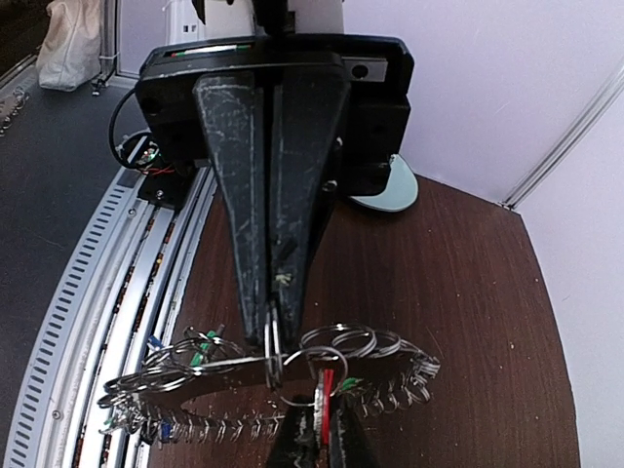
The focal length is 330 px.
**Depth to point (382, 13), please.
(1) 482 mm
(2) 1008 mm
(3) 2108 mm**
1

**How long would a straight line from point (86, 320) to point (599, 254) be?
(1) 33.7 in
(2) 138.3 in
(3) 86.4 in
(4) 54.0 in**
1

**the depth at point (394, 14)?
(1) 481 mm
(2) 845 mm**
1

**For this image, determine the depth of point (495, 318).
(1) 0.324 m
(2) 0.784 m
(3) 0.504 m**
3

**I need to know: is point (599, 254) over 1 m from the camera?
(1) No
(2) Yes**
1

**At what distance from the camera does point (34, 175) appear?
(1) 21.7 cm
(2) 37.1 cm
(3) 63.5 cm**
2

